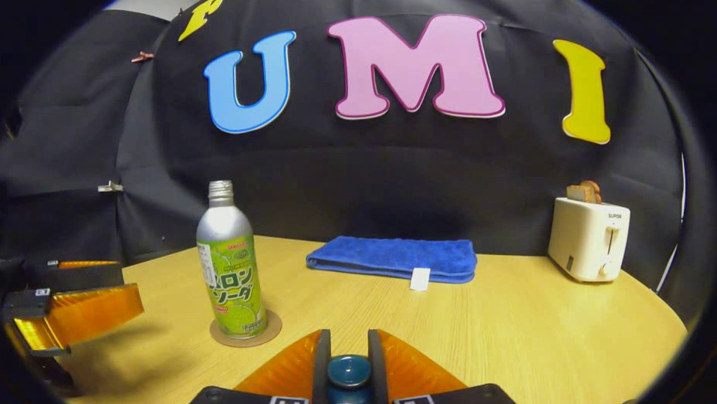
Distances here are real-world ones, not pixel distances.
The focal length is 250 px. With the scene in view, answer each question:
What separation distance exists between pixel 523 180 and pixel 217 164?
0.90 meters

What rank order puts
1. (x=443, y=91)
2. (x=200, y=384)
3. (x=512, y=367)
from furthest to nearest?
(x=443, y=91)
(x=512, y=367)
(x=200, y=384)

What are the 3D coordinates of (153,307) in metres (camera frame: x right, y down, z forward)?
(-0.339, 0.185, 0.267)

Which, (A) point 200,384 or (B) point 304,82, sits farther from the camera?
(B) point 304,82

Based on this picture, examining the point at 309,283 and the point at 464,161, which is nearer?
the point at 309,283

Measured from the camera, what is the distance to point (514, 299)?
0.32m

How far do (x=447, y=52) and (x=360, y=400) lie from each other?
0.65 meters

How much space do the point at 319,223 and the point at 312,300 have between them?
1.207ft

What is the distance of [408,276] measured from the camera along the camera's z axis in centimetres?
44.7

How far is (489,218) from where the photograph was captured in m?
0.55

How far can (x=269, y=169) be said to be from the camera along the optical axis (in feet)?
2.26

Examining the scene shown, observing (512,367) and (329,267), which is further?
(329,267)

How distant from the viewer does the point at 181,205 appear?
75.2 centimetres

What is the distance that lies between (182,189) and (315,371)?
95.6cm

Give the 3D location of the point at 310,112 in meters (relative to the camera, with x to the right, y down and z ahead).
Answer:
(-0.122, -0.270, 0.604)

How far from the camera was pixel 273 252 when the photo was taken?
63.3 centimetres

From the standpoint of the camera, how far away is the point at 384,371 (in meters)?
0.08

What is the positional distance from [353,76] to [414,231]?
0.47 meters

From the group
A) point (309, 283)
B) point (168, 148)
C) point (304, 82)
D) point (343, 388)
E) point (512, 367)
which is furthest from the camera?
point (168, 148)

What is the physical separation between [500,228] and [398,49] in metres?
0.56

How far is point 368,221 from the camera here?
0.66 metres

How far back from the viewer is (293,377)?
0.249 feet

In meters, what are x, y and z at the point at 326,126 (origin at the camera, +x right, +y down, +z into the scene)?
(-0.079, -0.222, 0.607)
